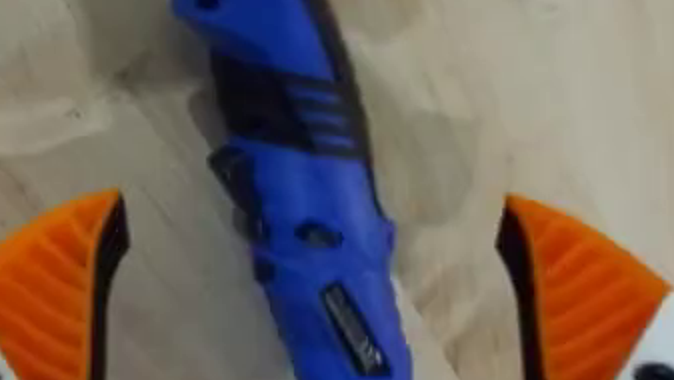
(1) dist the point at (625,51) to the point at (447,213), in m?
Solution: Roughly 0.094 m
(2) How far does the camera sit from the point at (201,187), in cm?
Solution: Roughly 26.0 cm
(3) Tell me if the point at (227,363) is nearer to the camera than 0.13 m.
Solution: Nope
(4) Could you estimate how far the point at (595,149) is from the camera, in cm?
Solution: Roughly 31.2 cm
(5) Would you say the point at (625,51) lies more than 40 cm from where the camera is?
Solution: Nope
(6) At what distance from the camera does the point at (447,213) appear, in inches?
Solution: Roughly 11.8 in
